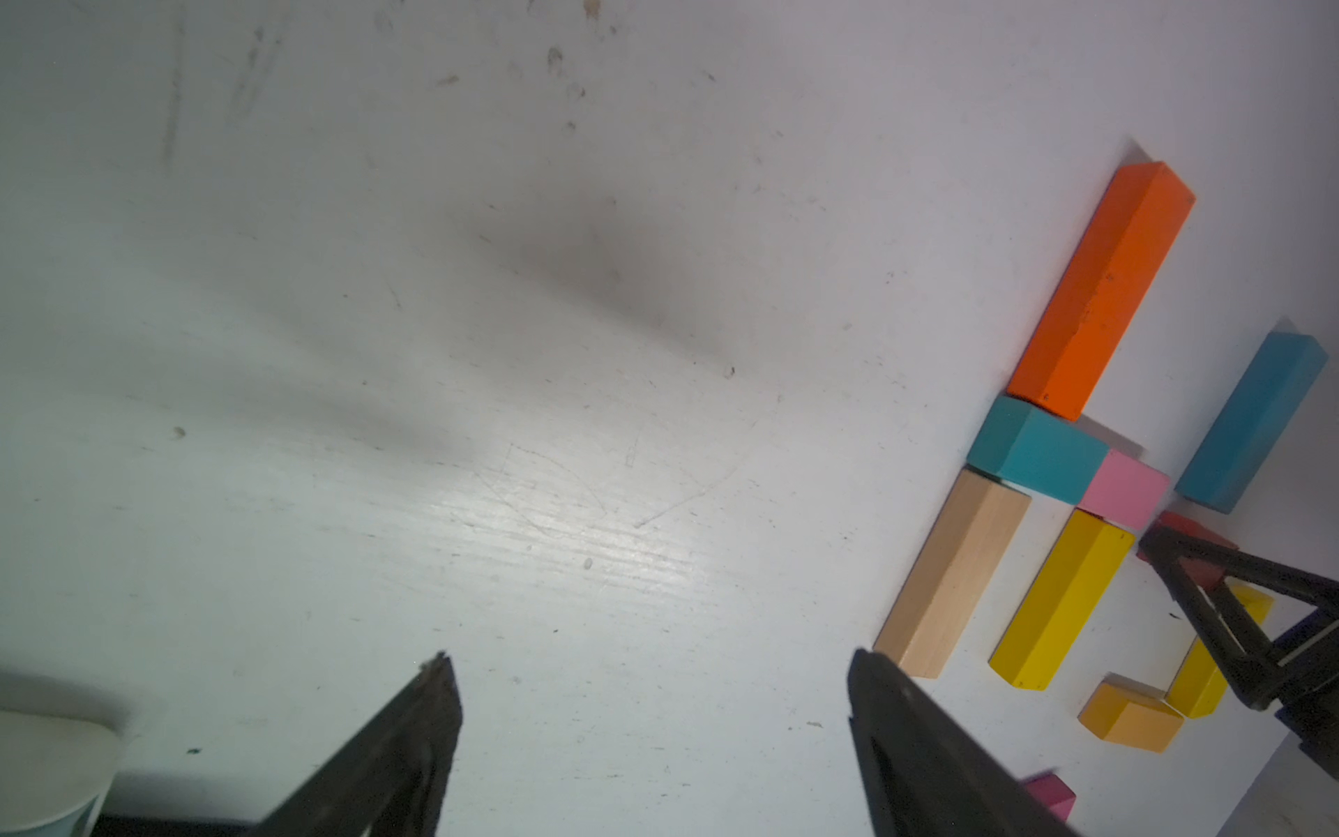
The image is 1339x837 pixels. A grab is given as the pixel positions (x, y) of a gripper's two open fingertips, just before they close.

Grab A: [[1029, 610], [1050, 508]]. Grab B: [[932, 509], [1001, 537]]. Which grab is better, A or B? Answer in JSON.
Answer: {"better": "B", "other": "too_narrow"}

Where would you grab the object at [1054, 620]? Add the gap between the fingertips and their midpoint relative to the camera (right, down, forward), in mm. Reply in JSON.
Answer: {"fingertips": [[1041, 513], [1089, 412]], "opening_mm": 47, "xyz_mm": [180, 22, 210]}

